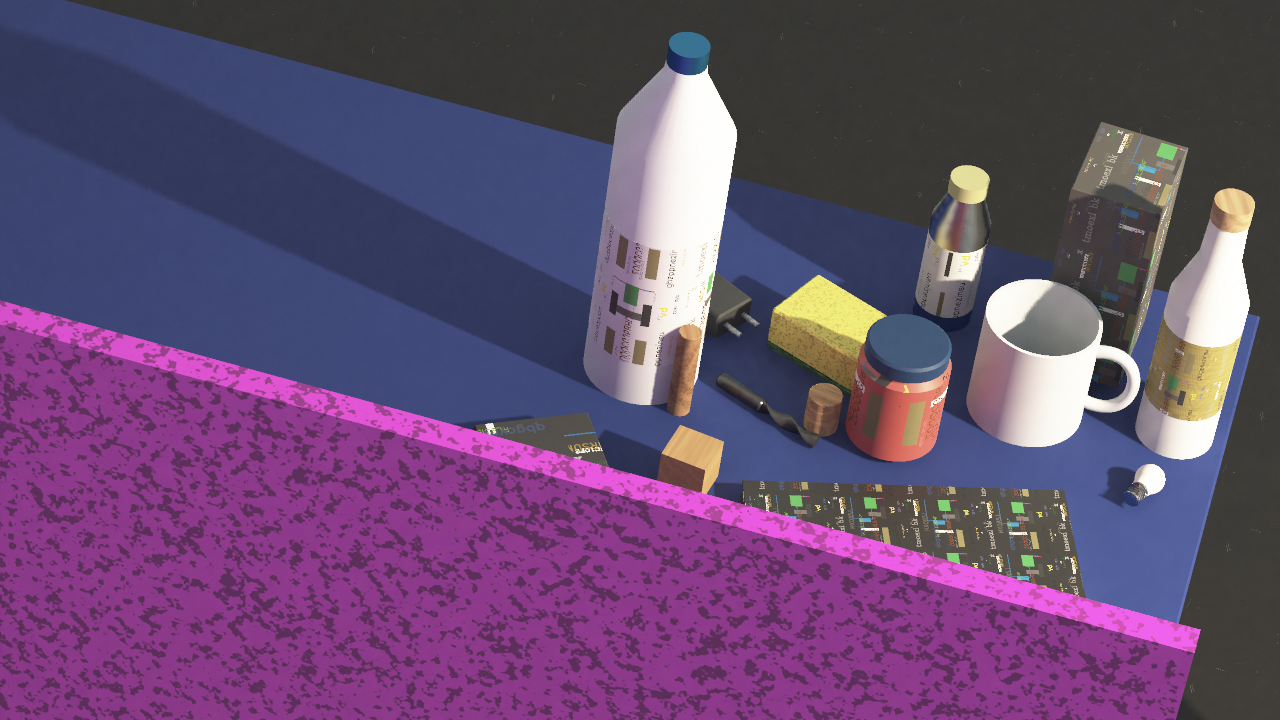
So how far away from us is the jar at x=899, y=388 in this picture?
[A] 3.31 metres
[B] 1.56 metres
A
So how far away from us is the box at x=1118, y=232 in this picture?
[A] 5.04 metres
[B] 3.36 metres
B
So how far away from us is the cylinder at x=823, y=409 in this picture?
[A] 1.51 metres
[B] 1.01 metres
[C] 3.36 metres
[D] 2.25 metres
C
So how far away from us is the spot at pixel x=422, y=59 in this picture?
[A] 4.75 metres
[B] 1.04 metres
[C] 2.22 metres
A
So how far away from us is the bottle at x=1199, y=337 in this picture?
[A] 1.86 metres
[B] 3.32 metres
B
